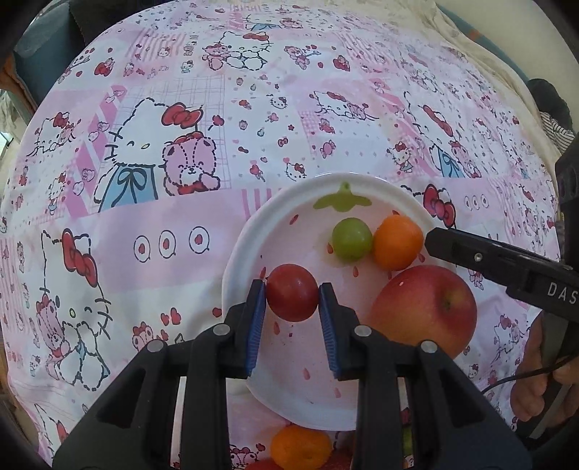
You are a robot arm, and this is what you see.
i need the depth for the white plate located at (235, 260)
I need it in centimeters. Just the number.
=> 13.3
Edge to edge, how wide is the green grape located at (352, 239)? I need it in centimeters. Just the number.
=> 3.1
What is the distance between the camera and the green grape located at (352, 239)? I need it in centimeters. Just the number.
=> 15.5
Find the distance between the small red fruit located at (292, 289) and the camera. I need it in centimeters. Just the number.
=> 11.1
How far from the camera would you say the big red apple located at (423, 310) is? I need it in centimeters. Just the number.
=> 10.6
